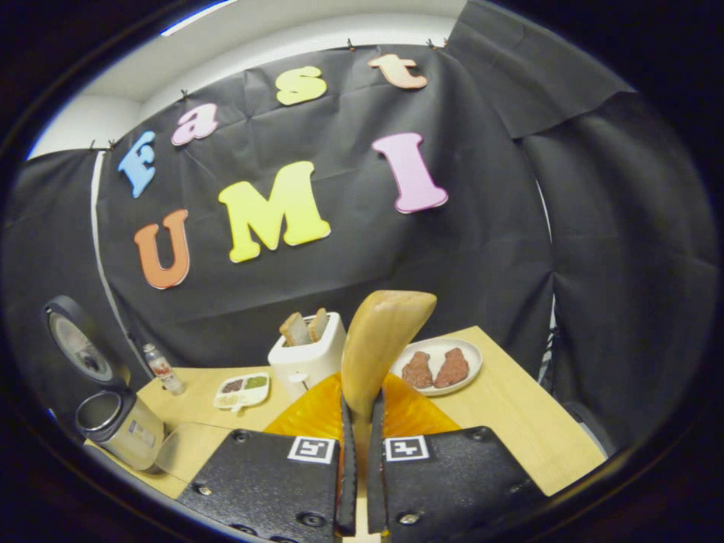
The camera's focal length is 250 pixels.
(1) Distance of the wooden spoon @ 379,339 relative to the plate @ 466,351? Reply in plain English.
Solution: A string stretched from the plate @ 466,351 to the wooden spoon @ 379,339 would measure 47.7 centimeters.
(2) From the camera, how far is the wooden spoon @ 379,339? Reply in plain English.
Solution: Looking through the camera, the wooden spoon @ 379,339 is about 9.1 centimeters away.
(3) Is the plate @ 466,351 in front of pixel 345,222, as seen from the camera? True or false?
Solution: True.
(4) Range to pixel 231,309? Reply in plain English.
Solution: From where the picture was taken, pixel 231,309 is about 72.7 centimeters away.
